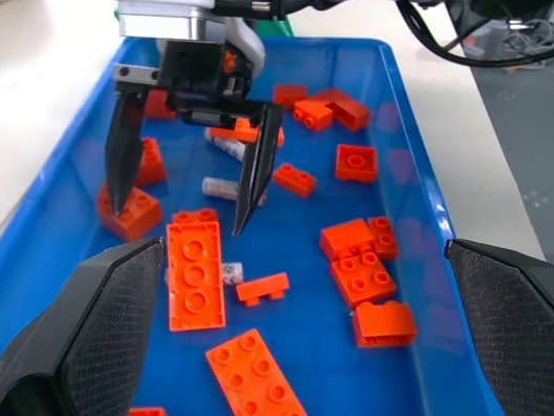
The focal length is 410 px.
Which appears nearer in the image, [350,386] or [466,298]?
[466,298]

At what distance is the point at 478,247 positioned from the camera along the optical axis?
9.2 centimetres

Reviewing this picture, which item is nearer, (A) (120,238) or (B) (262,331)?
(B) (262,331)

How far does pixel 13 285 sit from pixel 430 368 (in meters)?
0.209

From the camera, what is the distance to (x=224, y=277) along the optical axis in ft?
0.777

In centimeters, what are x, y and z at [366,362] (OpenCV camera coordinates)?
(4.7, 8.2, 21.5)

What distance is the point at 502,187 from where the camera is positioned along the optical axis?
326mm

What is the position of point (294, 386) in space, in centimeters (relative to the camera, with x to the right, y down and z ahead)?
(0.8, 9.1, 20.4)

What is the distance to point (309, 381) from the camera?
0.679 ft

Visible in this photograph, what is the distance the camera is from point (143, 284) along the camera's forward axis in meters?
0.084

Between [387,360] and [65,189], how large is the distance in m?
0.208

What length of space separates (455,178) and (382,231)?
0.101 m

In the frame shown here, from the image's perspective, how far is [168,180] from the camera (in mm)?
308

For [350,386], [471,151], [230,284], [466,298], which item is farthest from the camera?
[471,151]

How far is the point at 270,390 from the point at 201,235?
0.094m

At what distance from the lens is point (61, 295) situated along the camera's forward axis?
66 mm

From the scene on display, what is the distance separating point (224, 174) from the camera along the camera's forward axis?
0.313 m

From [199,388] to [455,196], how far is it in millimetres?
228

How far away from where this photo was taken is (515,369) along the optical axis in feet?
0.241

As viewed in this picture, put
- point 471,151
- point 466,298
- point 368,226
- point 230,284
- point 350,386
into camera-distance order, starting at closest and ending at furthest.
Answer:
point 466,298, point 350,386, point 230,284, point 368,226, point 471,151

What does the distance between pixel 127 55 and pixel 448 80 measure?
0.320 m

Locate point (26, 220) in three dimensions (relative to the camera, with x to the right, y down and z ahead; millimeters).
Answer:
(-130, 7, 207)

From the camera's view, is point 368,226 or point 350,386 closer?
point 350,386
